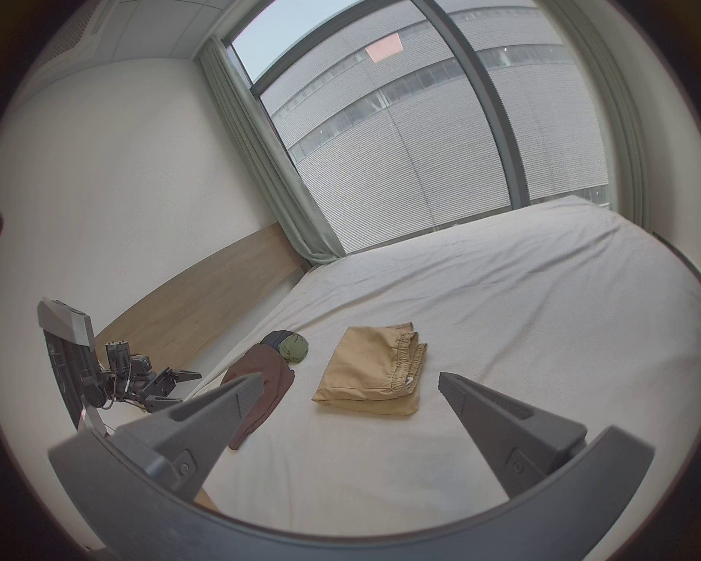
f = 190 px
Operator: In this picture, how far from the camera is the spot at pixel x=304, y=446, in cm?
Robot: 32.8 centimeters
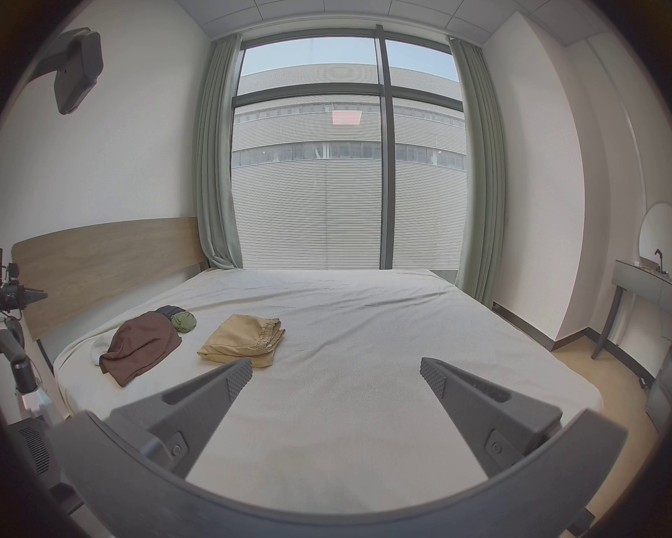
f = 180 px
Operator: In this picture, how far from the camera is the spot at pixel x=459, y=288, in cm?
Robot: 142.7 centimeters
